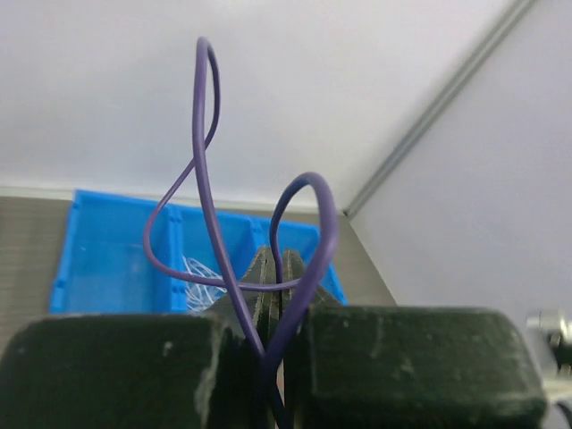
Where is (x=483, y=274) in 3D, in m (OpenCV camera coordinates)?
(0.420, 0.125, 0.745)

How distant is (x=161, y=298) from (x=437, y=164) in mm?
690

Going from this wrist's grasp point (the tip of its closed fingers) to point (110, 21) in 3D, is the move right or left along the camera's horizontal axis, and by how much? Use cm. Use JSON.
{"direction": "left", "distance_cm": 24.9}

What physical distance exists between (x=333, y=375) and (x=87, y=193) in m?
0.60

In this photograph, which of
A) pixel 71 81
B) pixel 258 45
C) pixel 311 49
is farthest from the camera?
pixel 311 49

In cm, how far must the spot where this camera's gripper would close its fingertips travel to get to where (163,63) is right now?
53.1

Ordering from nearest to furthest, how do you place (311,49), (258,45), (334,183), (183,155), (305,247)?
(258,45) < (311,49) < (183,155) < (305,247) < (334,183)

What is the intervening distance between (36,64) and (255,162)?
0.43 meters

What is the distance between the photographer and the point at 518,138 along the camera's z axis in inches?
27.78

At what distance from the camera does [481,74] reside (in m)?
0.78

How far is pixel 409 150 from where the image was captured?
3.016ft

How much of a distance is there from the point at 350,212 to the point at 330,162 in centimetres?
23.1

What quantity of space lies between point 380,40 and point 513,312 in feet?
1.96

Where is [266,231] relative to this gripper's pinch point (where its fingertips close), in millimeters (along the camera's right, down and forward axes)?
(-36, 12, 544)

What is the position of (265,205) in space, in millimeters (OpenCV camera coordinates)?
(-55, -29, 915)

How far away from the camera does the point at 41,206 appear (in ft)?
2.02

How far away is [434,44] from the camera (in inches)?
28.75

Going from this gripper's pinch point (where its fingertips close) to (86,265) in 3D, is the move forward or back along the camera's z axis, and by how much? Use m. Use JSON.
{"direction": "forward", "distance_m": 0.424}

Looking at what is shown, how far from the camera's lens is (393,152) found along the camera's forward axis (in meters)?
0.95

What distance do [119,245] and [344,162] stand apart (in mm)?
569

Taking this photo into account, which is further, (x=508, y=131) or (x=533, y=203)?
(x=508, y=131)

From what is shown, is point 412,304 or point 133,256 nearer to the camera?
point 133,256

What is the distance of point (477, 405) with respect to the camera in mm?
29

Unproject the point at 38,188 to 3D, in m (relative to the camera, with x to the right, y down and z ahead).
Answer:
(-0.459, -0.052, 0.642)

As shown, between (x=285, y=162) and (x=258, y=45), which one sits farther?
(x=285, y=162)

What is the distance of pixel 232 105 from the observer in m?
0.67

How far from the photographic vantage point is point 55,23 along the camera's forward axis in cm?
47.4
